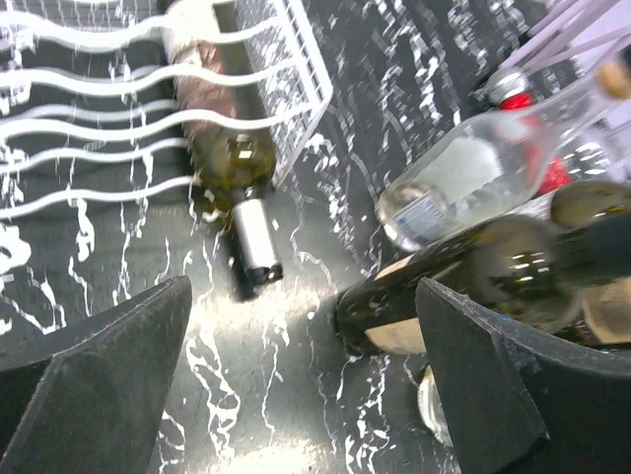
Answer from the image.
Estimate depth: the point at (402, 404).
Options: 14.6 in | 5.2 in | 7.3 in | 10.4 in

14.6 in

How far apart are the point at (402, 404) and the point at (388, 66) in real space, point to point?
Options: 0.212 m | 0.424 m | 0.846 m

0.424 m

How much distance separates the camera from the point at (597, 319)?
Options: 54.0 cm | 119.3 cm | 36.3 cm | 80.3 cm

36.3 cm

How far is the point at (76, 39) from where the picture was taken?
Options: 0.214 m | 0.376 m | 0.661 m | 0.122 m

0.376 m

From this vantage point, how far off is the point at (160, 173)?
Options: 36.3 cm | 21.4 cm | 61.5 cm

36.3 cm

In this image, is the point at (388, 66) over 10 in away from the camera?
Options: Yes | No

Yes

